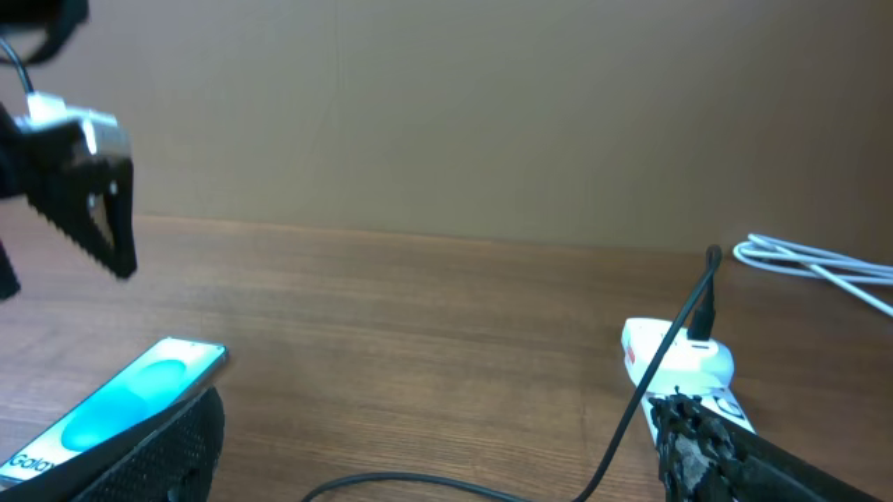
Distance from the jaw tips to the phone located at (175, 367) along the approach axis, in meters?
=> 0.222 meters
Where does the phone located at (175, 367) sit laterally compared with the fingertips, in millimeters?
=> left: 221 millimeters
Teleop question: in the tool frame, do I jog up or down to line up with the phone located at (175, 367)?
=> down
